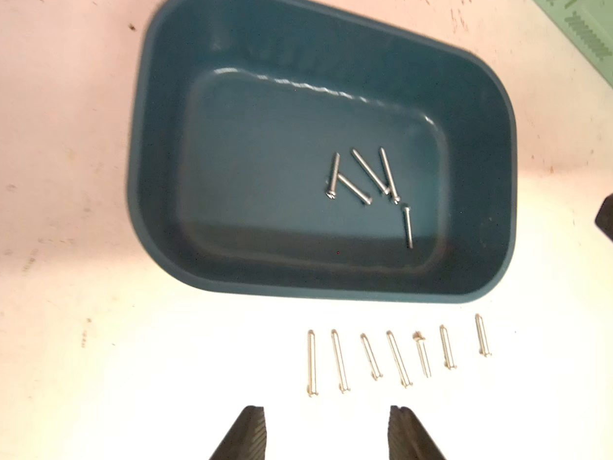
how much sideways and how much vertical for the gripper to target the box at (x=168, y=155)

Move the gripper 3.9 in left and 1.5 in up.

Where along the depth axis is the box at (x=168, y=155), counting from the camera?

It's 8.4 in away.

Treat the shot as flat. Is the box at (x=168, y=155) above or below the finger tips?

In the shot, the box at (x=168, y=155) is above the finger tips.

